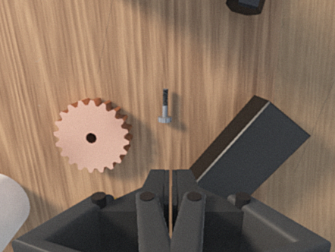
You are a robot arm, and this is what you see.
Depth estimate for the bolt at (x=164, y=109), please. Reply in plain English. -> Looks like 15.5 cm.
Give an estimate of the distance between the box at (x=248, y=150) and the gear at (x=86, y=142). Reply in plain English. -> The distance is about 10.5 cm.
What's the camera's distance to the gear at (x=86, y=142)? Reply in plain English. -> Looks like 15.6 cm.
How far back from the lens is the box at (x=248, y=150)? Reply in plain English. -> The camera is 13.6 cm from the box at (x=248, y=150).
